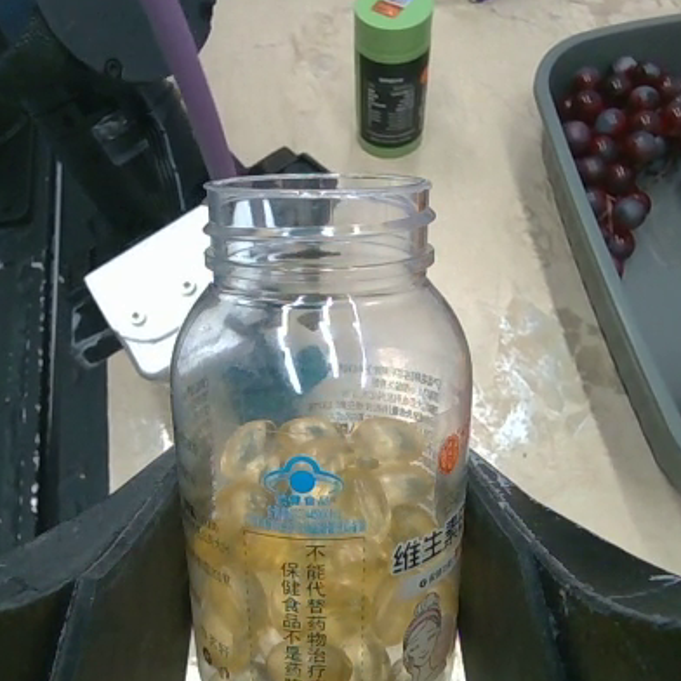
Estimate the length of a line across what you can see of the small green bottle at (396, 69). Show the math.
Actual size ≈ 4.6 cm
Edge pixels: (357, 69), (428, 69)
Apparent size = 428 - 357 = 71 px
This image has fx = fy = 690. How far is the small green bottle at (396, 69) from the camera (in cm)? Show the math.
Distance from the camera = focal length * actual size / apparent size = 690 * 4.6 / 71 = 44.7 cm
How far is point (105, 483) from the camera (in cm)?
39.9
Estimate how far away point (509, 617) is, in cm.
9.5
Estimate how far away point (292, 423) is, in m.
0.099
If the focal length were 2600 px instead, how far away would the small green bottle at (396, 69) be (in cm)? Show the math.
Distance from the camera = focal length * actual size / apparent size = 2600 * 4.6 / 71 = 168.5 cm
